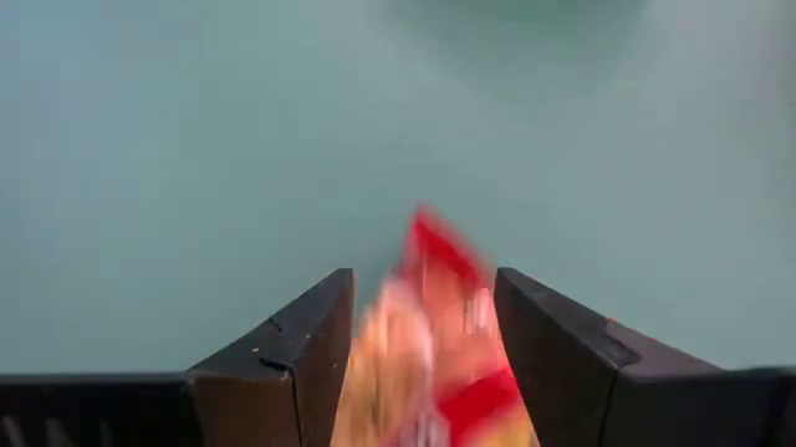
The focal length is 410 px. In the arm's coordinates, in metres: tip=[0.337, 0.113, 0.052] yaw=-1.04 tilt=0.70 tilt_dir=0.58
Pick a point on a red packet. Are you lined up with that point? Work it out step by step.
Red packet: pixel (440, 354)
Going straight down, the gripper lands at: (428, 312)
Error right in the image ≈ 0.004 m
Error up in the image ≈ -0.015 m
Image right, in the arm's axes = (cos(yaw), sin(yaw)) = (cos(-1.04), sin(-1.04)) = (0.506, -0.862)
Image up, in the arm's axes = (-sin(yaw), cos(yaw)) = (0.862, 0.506)
Move = error right * image right + error up * image up = 0.004 * (0.506, -0.862) + (-0.015) * (0.862, 0.506) = (-0.011, -0.011) m
Target = tip + move = (0.337, 0.113) + (-0.011, -0.011) = (0.326, 0.102) m
Length of the move = sqrt((-0.011)^2 + (-0.011)^2) = 0.016 m
Lined up (within 0.02 m)? 0.016 < 0.02, so yes
